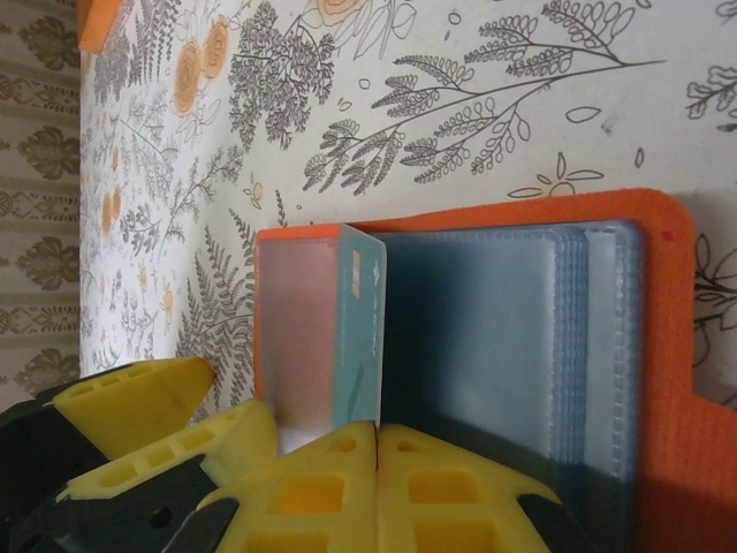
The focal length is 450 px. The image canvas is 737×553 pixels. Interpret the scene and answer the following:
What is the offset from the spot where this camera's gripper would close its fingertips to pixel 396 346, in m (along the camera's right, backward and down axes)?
(0.005, -0.015, -0.019)

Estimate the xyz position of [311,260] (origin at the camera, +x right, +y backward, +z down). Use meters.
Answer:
(-0.018, -0.137, -0.005)

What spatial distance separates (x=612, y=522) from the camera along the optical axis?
0.07m

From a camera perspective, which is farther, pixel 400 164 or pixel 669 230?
pixel 400 164

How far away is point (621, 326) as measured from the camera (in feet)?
0.22

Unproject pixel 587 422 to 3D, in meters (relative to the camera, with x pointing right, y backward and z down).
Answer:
(0.035, -0.071, 0.023)

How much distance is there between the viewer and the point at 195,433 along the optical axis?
14.5 cm

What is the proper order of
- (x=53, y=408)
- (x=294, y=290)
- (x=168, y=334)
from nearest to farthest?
(x=294, y=290), (x=53, y=408), (x=168, y=334)

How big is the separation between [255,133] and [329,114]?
54 mm

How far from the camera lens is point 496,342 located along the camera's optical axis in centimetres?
8.3

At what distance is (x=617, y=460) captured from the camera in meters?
0.07

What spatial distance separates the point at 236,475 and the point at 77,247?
0.57 metres

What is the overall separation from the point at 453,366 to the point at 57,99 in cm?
68.7

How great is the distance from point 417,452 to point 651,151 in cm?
6.6

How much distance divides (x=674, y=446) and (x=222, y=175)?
0.663 ft

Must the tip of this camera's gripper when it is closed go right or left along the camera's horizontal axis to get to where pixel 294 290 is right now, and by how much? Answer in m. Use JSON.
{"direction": "left", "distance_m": 0.026}

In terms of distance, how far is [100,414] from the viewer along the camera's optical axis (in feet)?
0.63

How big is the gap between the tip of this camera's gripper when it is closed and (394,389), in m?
0.02

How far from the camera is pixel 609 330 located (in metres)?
0.07

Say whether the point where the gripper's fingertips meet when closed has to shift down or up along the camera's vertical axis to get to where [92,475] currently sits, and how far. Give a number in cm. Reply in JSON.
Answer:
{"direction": "down", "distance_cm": 2.2}

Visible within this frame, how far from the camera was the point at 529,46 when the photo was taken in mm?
95

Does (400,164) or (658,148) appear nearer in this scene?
(658,148)

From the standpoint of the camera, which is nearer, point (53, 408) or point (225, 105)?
point (53, 408)

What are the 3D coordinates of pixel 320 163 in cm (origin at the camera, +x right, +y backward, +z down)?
(-1.7, -15.3, -3.8)

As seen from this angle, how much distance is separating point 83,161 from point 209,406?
16.55 inches

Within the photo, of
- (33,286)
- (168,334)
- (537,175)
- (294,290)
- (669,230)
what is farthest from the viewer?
(33,286)

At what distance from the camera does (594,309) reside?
7.0 cm
